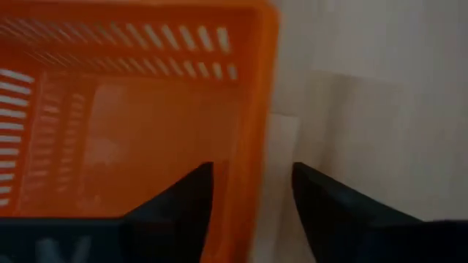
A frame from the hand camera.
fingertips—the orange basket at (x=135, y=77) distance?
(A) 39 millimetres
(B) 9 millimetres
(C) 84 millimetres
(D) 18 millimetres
(C) 84 millimetres
